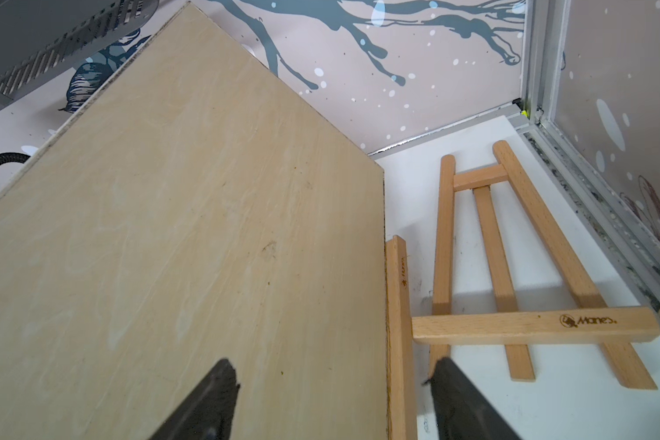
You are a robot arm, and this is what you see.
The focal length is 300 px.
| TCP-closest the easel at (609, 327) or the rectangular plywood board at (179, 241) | the rectangular plywood board |
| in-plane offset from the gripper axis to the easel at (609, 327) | right by 8.8 inches, down by 4.1 inches |
